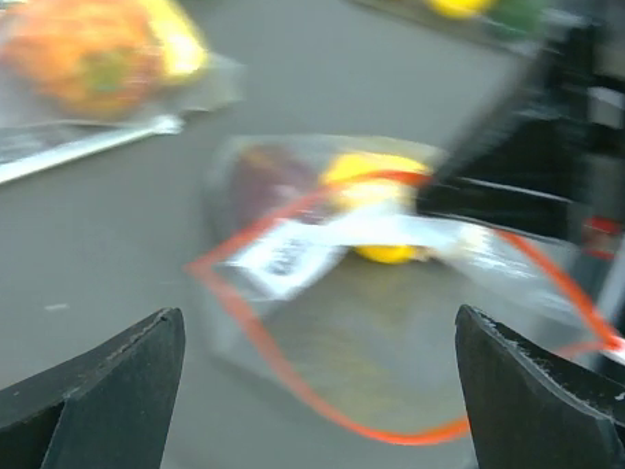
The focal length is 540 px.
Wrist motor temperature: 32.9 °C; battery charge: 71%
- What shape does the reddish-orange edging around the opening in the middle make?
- It makes a wide, pointed loop, a bit like an open mouth.
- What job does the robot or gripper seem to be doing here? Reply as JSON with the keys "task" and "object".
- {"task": "opening or handling a bag", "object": "clear plastic bag"}
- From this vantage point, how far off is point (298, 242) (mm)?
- 263 mm
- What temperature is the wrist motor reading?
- 32.9 °C
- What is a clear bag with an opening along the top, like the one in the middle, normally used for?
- Holding and storing small items
